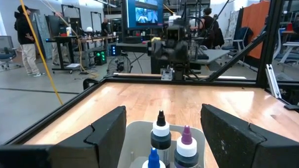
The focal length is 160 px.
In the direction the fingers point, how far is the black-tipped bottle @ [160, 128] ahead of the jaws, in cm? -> The approach-axis offset between the TCP and the black-tipped bottle @ [160, 128] is 10.2 cm.
